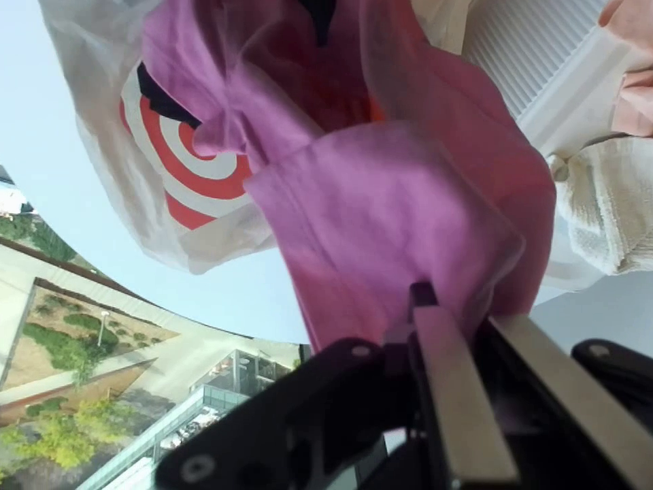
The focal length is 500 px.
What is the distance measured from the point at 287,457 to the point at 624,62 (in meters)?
0.415

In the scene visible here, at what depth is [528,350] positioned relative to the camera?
0.384 feet

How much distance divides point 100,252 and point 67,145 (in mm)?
193

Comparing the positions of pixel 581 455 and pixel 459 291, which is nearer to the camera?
pixel 581 455

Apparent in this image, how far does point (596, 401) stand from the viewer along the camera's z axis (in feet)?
0.301

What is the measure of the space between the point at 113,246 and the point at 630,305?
3.734ft

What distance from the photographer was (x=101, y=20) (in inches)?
12.85

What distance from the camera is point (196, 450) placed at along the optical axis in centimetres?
8.7

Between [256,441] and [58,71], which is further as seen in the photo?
[58,71]

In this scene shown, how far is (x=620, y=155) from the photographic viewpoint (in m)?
0.437

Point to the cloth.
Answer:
(379, 211)

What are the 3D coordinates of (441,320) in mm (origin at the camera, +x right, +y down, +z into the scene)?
(29, 19, 126)

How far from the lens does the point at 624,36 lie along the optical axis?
348mm

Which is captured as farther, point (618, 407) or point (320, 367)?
point (320, 367)

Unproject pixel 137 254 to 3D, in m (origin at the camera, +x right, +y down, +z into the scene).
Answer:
(-0.265, 0.013, 0.718)

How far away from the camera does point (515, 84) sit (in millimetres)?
414

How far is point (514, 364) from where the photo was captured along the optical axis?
0.383 ft

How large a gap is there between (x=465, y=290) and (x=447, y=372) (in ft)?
0.144
